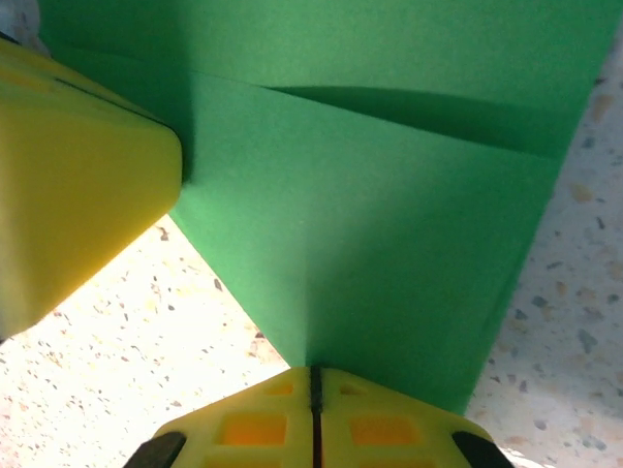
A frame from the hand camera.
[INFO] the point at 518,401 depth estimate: 3.0 in
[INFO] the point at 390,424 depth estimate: 2.7 in
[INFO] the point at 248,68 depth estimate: 2.7 in
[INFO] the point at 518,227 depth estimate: 2.4 in
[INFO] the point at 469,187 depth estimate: 2.4 in
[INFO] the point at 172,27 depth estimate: 2.8 in
